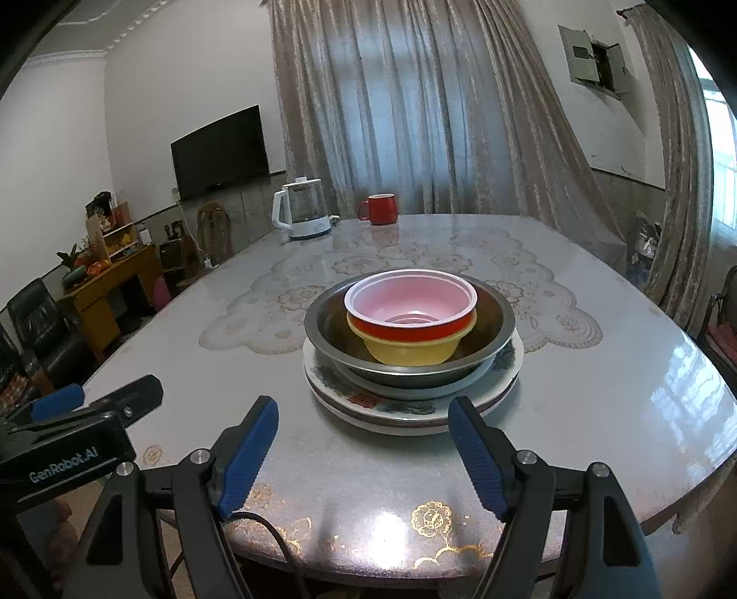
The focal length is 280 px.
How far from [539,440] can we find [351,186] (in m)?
1.99

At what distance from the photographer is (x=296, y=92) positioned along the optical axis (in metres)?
1.51

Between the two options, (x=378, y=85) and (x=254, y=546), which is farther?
(x=378, y=85)

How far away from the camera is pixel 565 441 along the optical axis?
0.17 metres

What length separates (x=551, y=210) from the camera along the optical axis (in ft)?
4.68

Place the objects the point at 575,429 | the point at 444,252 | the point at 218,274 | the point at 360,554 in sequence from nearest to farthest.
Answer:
1. the point at 360,554
2. the point at 575,429
3. the point at 444,252
4. the point at 218,274

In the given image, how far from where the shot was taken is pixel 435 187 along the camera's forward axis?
5.797 feet

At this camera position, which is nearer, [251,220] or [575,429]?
[575,429]

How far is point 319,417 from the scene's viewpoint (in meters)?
0.24

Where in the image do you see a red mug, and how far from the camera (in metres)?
(380, 208), 0.800 metres

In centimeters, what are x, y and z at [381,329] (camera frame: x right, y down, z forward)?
(1.4, 0.6, 21.4)

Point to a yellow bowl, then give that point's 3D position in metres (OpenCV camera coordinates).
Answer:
(408, 348), at (0.035, 0.020, 0.212)

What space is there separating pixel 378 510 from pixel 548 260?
55.9 cm

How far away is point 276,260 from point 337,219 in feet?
1.09

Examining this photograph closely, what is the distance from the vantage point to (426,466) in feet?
0.60

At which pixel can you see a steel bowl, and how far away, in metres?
(493, 323), 0.222 metres

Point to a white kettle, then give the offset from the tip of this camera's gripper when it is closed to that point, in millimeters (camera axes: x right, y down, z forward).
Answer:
(302, 217), offset (-174, -340, 642)

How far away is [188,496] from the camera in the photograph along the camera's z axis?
5.5 centimetres

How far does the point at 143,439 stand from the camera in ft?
0.70

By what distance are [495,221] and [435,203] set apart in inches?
46.19

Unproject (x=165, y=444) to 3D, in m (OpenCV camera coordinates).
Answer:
(-0.194, 0.121, 0.211)
